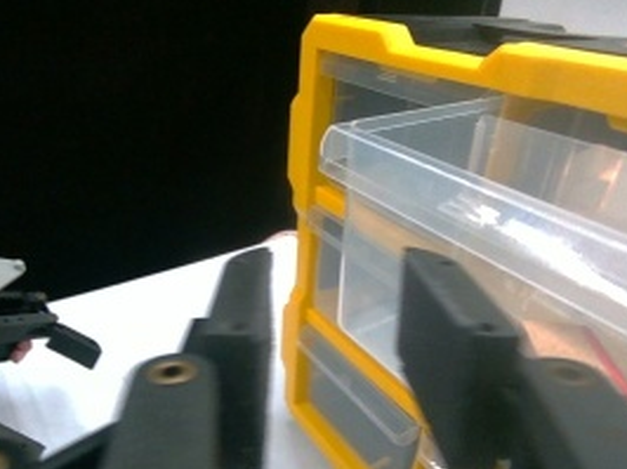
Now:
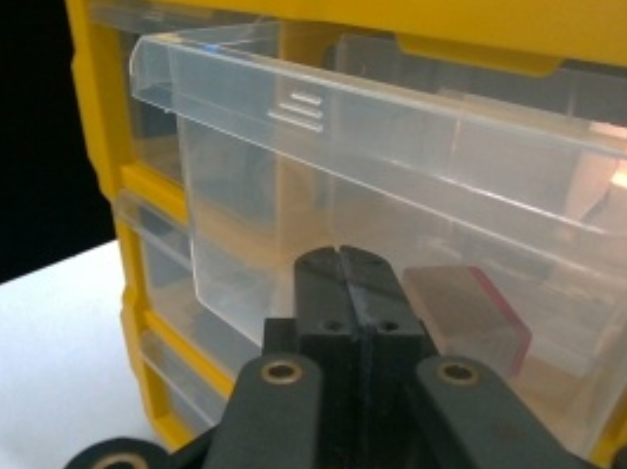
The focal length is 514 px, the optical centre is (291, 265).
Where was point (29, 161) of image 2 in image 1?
[161, 168]
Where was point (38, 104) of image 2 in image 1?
[177, 119]
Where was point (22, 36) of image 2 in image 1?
[172, 59]
